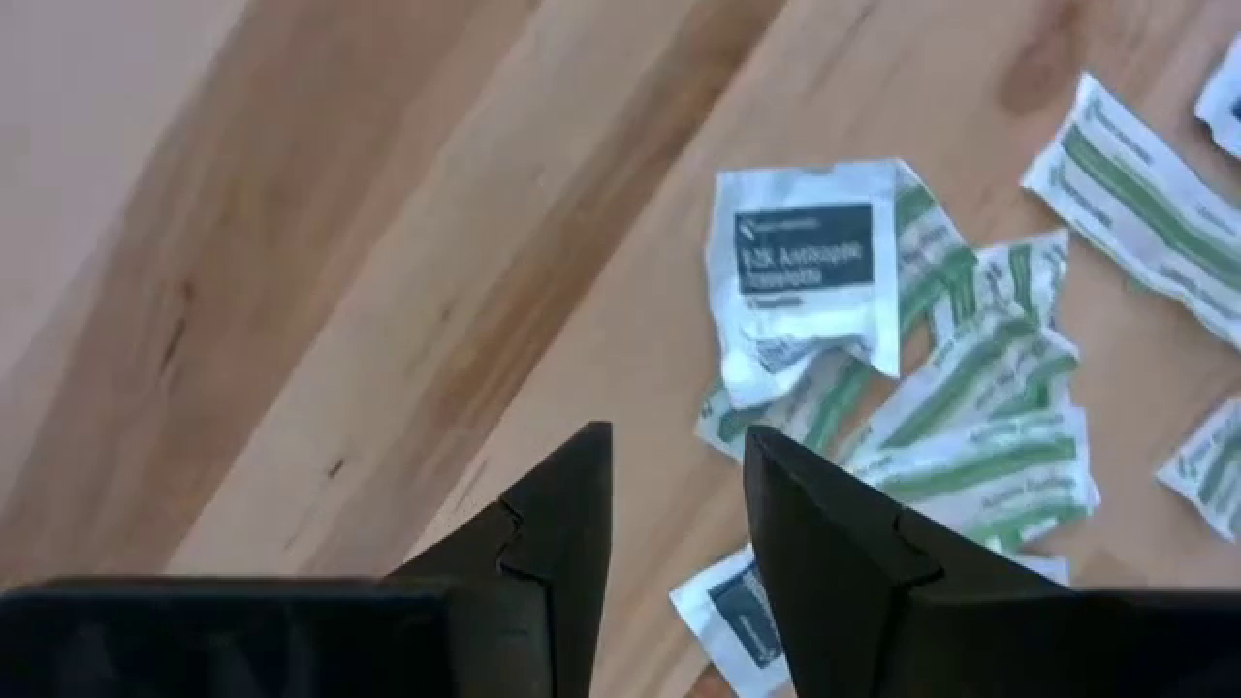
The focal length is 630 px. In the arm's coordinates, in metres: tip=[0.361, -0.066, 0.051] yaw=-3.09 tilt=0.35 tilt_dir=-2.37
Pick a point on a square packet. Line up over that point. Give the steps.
Square packet: pixel (803, 289)
Spot straight below the gripper: (617, 411)
Offset right in the image ≈ 0.046 m
Offset up in the image ≈ 0.029 m
Image right, in the arm's axes = (cos(yaw), sin(yaw)) = (cos(-3.09), sin(-3.09)) = (-0.999, -0.052)
Image up, in the arm's axes = (-sin(yaw), cos(yaw)) = (0.052, -0.999)
Move = offset right * image right + offset up * image up = 0.046 * (-0.999, -0.052) + 0.029 * (0.052, -0.999) = (-0.044, -0.031) m
Goal = tip + move = (0.361, -0.066) + (-0.044, -0.031) = (0.317, -0.097) m
Length of the move = sqrt((-0.044)^2 + (-0.031)^2) = 0.054 m
Already lined up (within 0.02 m)? 0.054 >= 0.02, so no
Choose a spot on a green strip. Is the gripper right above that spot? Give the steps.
Green strip: pixel (1117, 181)
Spot straight below the gripper: (617, 411)
Offset right in the image ≈ 0.138 m
Offset up in the image ≈ 0.058 m
Image right, in the arm's axes = (cos(yaw), sin(yaw)) = (cos(-3.09), sin(-3.09)) = (-0.999, -0.052)
Image up, in the arm's axes = (-sin(yaw), cos(yaw)) = (0.052, -0.999)
Move = offset right * image right + offset up * image up = 0.138 * (-0.999, -0.052) + 0.058 * (0.052, -0.999) = (-0.135, -0.065) m
Goal = tip + move = (0.361, -0.066) + (-0.135, -0.065) = (0.226, -0.131) m
Length of the move = sqrt((-0.135)^2 + (-0.065)^2) = 0.150 m
Lined up (within 0.02 m)? 0.150 >= 0.02, so no
